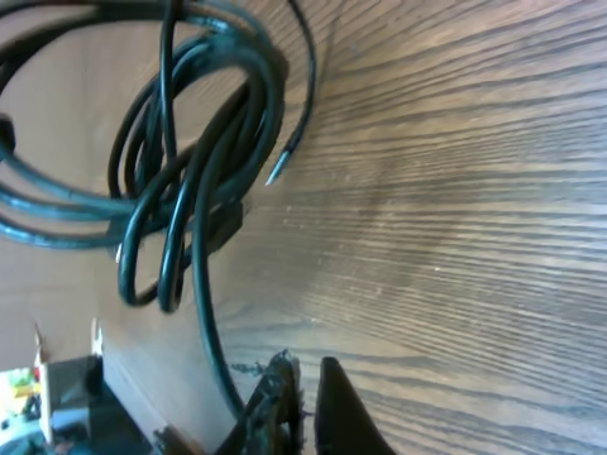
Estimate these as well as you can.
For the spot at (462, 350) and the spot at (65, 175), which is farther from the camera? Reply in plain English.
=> My answer is the spot at (65, 175).
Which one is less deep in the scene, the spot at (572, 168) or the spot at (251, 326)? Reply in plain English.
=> the spot at (572, 168)
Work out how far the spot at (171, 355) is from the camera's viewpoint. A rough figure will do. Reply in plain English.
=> The camera is 522 millimetres from the spot at (171, 355).
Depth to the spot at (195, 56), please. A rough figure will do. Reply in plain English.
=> Its depth is about 173 millimetres.
